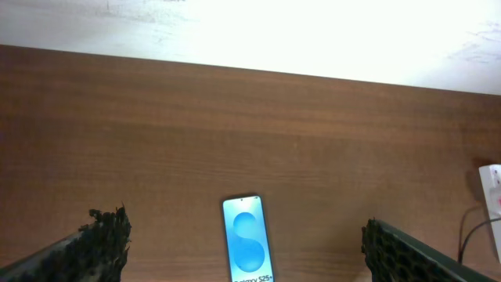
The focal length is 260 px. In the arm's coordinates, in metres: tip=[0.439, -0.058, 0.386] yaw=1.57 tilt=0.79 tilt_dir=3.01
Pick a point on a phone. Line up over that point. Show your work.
Phone: pixel (249, 258)
Going straight down, the gripper lands at: (222, 228)
Gap right in the picture ≈ 0.050 m
Gap up in the picture ≈ -0.049 m
Picture right, in the arm's axes = (cos(yaw), sin(yaw)) = (cos(1.57), sin(1.57)) = (0.001, 1.000)
Picture up, in the arm's axes = (-sin(yaw), cos(yaw)) = (-1.000, 0.001)
Move = gap right · picture right + gap up · picture up = 0.050 · (0.001, 1.000) + (-0.049) · (-1.000, 0.001) = (0.049, 0.050) m
Target = tip + move = (0.439, -0.058) + (0.049, 0.050) = (0.488, -0.008) m
Length of the move = √(0.049² + 0.050²) = 0.070 m
Lined up before moving (within 0.02 m)? 0.070 ≥ 0.02, so no
